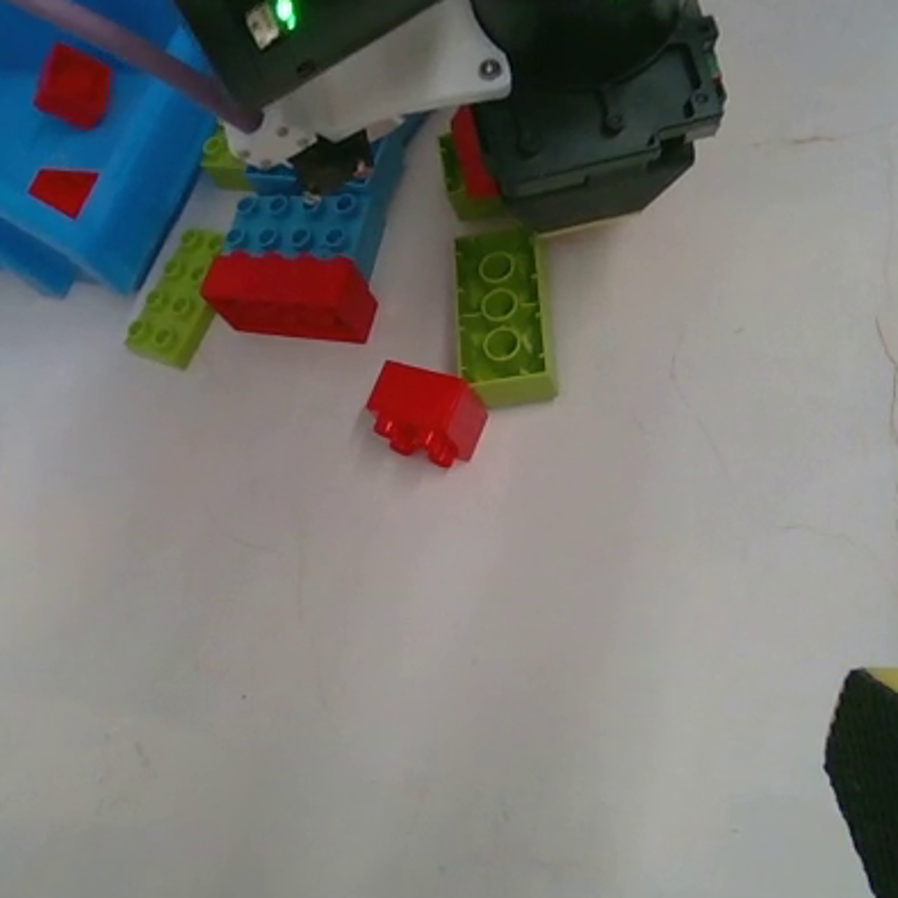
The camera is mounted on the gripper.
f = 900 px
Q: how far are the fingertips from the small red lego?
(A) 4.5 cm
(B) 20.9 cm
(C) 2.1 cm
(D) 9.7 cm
(B) 20.9 cm
